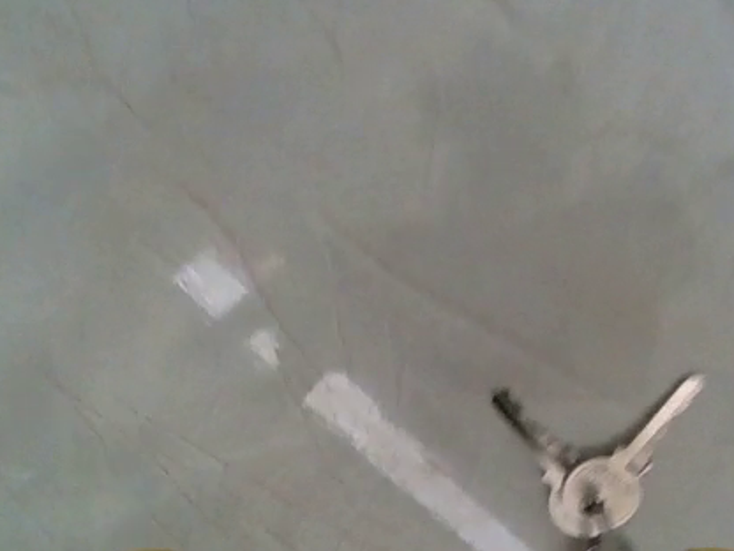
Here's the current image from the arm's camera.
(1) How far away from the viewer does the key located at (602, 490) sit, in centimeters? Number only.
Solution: 14.5
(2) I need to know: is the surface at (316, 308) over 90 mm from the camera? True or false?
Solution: True.
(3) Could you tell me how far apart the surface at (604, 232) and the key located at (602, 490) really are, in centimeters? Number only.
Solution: 5.6
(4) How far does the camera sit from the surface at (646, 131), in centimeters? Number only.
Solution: 12.9
